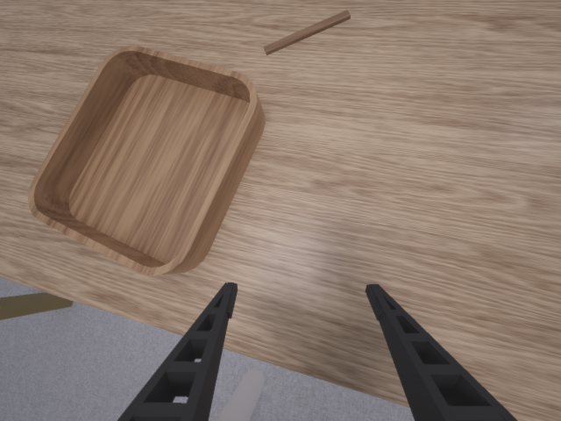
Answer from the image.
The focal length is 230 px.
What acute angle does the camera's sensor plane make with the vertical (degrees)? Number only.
75

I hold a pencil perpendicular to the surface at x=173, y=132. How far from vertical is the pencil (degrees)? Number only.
0

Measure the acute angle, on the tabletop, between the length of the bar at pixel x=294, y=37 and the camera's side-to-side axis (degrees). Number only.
20

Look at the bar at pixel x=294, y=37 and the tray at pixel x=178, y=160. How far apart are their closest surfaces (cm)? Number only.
5.5

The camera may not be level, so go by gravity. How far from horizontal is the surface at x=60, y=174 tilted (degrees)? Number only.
90

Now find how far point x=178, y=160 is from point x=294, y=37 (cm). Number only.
18.5

